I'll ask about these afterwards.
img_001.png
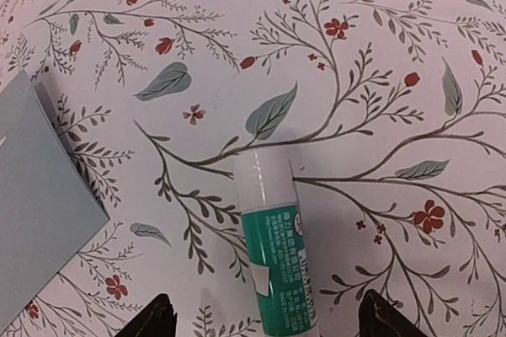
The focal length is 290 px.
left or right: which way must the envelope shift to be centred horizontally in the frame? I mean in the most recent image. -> right
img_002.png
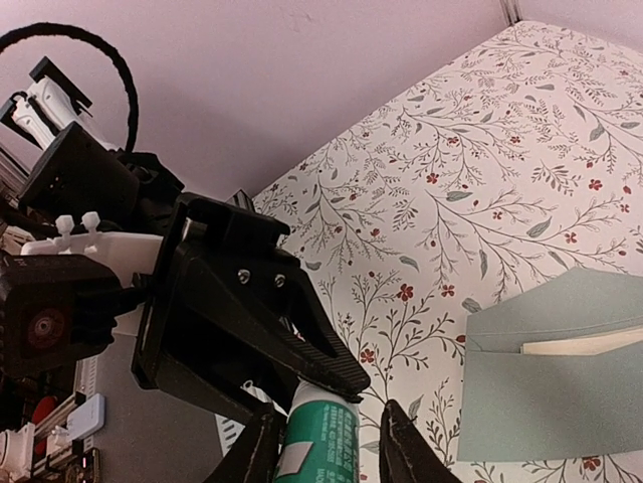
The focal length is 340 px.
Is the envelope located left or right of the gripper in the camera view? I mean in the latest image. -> right
